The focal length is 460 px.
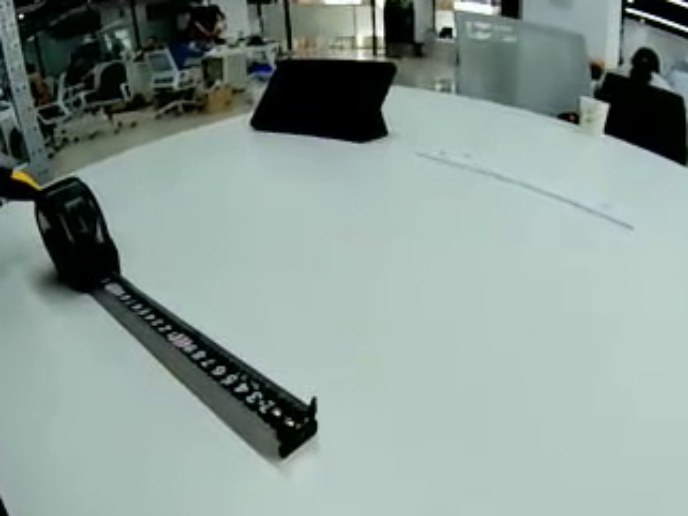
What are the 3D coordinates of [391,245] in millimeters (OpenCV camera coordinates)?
(39, -11, 373)

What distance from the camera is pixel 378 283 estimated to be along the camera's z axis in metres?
0.324

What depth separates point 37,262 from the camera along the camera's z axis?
0.369 metres

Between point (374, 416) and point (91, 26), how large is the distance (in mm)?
6111

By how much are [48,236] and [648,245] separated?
577 mm

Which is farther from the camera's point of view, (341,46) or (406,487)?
(341,46)

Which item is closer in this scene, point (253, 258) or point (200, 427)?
point (200, 427)

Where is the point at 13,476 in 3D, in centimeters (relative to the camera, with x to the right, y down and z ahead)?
(-17.3, 10.8, 17.1)

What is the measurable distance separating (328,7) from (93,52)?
2.991 m

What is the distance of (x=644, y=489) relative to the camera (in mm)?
176

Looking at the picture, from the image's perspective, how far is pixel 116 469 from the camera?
0.599 ft

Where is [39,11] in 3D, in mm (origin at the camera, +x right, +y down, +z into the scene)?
(-3505, -3317, 4096)

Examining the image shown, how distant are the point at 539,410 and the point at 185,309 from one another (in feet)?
0.766

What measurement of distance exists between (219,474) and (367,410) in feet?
0.268

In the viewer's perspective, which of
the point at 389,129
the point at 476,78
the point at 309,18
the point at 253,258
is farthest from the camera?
the point at 309,18

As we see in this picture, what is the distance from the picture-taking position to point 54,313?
0.296 metres

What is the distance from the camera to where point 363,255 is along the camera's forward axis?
14.11 inches

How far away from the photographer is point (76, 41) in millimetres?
4426

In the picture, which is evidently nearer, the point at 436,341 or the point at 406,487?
the point at 406,487

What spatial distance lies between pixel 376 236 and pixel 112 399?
0.245 meters

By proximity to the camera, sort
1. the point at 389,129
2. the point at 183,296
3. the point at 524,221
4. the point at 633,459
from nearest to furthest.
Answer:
the point at 633,459, the point at 183,296, the point at 524,221, the point at 389,129

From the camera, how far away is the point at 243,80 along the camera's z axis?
15.103ft

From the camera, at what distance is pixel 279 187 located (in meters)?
0.486
